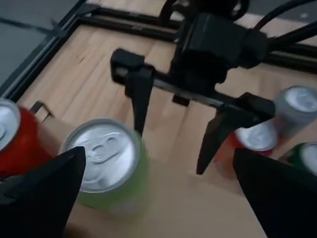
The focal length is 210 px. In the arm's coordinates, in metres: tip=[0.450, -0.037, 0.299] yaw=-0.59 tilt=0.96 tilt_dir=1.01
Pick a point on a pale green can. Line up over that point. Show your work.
Pale green can: pixel (104, 162)
Going straight down, the gripper lands at: (157, 216)
Offset right in the picture: about -0.036 m
Offset up in the picture: about 0.010 m
Picture right, in the arm's axes = (cos(yaw), sin(yaw)) = (cos(-0.59), sin(-0.59)) = (0.831, -0.556)
Picture up, in the arm's axes = (-sin(yaw), cos(yaw)) = (0.556, 0.831)
Move = offset right * picture right + offset up * picture up = -0.036 * (0.831, -0.556) + 0.010 * (0.556, 0.831) = (-0.024, 0.028) m
Goal = tip + move = (0.450, -0.037) + (-0.024, 0.028) = (0.426, -0.009) m
Distance to move = sqrt((-0.024)^2 + 0.028^2) = 0.037 m
Lined up before moving (within 0.02 m)? 0.037 >= 0.02, so no
